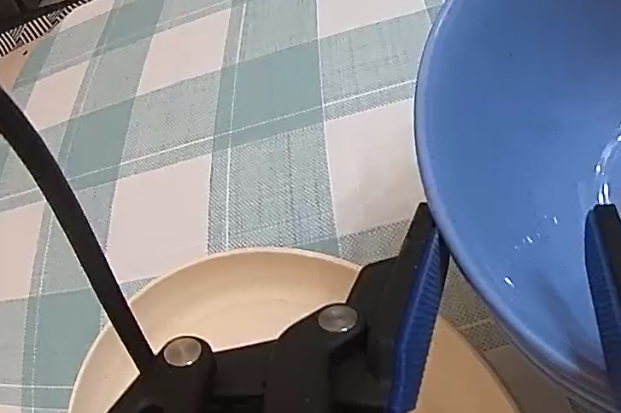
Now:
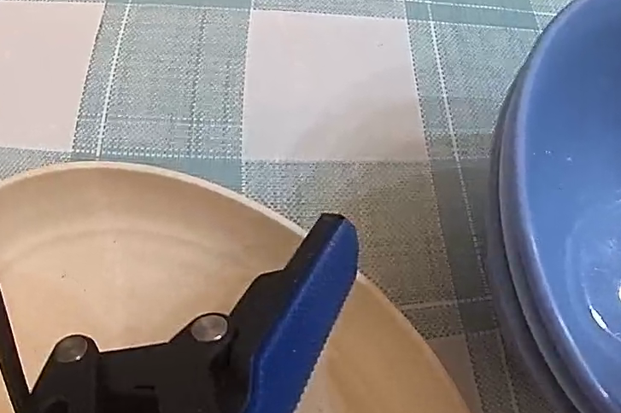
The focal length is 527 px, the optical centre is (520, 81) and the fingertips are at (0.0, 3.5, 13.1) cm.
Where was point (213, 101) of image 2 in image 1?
[308, 199]
